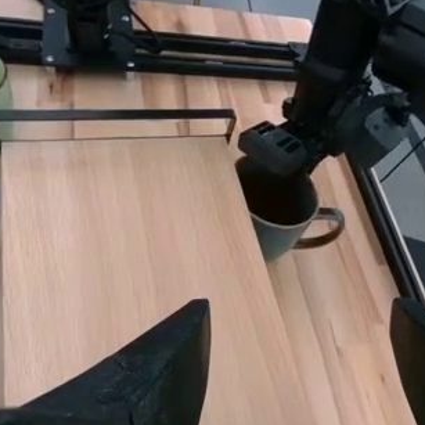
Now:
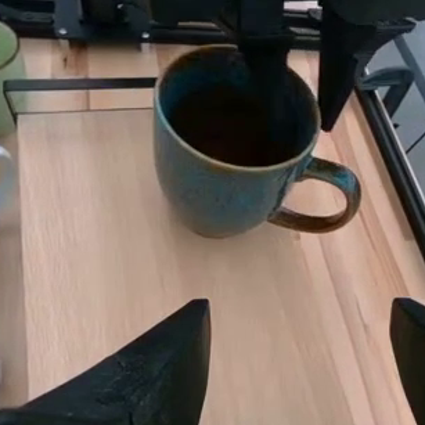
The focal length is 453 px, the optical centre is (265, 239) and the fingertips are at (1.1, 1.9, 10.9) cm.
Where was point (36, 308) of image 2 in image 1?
[15, 329]
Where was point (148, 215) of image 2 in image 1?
[128, 240]
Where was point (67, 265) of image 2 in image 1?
[46, 287]
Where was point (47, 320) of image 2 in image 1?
[25, 341]
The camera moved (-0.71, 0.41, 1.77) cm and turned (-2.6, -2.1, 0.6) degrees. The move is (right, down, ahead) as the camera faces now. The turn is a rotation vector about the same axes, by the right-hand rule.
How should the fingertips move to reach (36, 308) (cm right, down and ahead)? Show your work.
Match in image 1: (15, 329)
Lens distortion: small
Corrected for the turn = (15, 329) rotated by (2.6, 2.1, -0.6) degrees = (39, 309)
Disparity in x = 39 - 36 = 3 px, too small to triangulate
Depth ≈ 29.2 cm
Right of the camera = (x - centre x) × depth / focal length = (36 - 265) × 29.2 / 453 = -14.8 cm
Down from the camera = (y - centre y) × depth / focal length = (308 - 239) × 29.2 / 453 = 4.4 cm
Offset = (right, down, depth) - fingertips = (-14.8, 4.4, 29.2) - (1.1, 1.9, 10.9) = (-15.9, 2.5, 18.3) cm
Between the fingers? no
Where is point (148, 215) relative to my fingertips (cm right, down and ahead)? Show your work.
Match in image 1: (128, 240)
Lens distortion: small
Corrected for the turn = (128, 240) rotated by (2.6, 2.1, -0.6) degrees = (146, 221)
Disparity in y = 221 - 215 = 6 px, too small to triangulate
Depth ≈ 34.5 cm
Right of the camera = (x - centre x) × depth / focal length = (148 - 265) × 34.5 / 453 = -8.9 cm
Down from the camera = (y - centre y) × depth / focal length = (215 - 239) × 34.5 / 453 = -1.8 cm
Offset = (right, down, depth) - fingertips = (-8.9, -1.8, 34.5) - (1.1, 1.9, 10.9) = (-10.0, -3.7, 23.6) cm
Between the fingers? no
